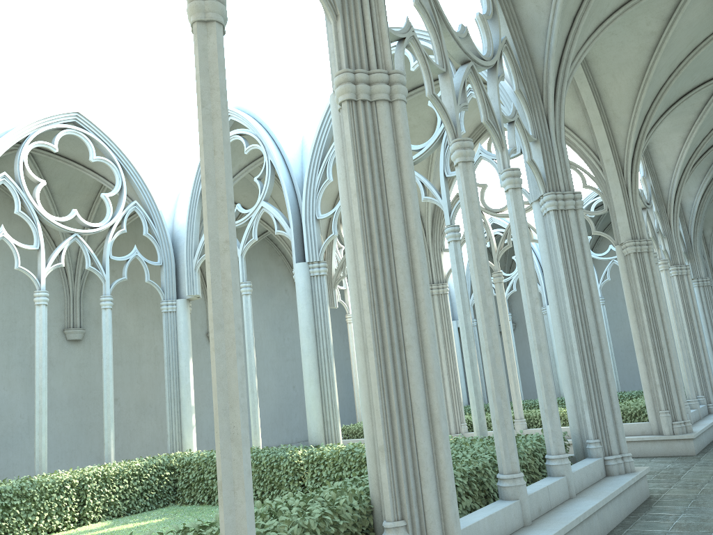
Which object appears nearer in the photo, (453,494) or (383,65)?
(453,494)

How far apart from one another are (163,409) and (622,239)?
12785mm

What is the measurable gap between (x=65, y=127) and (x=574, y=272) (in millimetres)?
9860

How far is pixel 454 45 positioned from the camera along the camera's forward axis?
684 centimetres

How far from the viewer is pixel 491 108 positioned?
24.0ft

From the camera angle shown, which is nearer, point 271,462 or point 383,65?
point 383,65

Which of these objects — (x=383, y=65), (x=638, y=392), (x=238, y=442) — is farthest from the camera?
(x=638, y=392)

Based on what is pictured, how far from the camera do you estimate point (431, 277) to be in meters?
14.9

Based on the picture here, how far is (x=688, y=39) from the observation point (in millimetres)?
11616

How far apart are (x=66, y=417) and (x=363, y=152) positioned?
535 inches

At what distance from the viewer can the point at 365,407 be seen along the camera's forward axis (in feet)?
14.8

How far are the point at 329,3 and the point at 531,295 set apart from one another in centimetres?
387

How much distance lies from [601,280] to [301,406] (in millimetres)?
11248

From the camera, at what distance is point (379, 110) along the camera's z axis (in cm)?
472

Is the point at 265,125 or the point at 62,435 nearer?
the point at 265,125

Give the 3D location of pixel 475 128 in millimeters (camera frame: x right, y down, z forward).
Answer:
(2806, -3283, 14593)

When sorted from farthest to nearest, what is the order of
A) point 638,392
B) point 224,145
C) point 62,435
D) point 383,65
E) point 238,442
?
point 638,392
point 62,435
point 383,65
point 224,145
point 238,442

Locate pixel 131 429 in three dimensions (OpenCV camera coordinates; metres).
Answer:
(-6.02, 4.34, 16.57)

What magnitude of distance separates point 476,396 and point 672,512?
2.89 m

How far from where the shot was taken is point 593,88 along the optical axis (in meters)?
12.0

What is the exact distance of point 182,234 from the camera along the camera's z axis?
45.2 ft

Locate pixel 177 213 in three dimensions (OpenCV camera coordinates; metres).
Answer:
(-4.18, -1.26, 14.45)

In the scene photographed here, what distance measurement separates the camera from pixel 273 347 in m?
21.5
